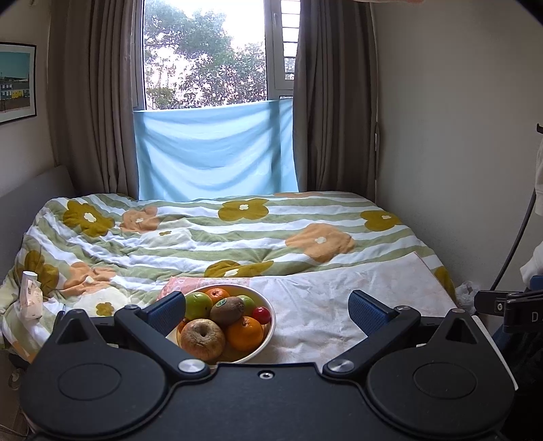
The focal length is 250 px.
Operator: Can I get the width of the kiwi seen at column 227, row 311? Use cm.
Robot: About 4.1 centimetres across.
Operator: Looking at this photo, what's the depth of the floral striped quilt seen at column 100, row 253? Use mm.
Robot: The camera is 983 millimetres from the floral striped quilt seen at column 100, row 253.
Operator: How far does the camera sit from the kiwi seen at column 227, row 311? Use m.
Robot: 0.379 metres.
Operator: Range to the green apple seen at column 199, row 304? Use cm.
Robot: It's about 39.8 centimetres away.
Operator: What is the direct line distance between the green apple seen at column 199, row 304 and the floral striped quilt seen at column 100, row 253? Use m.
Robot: That's roughly 0.873 metres.
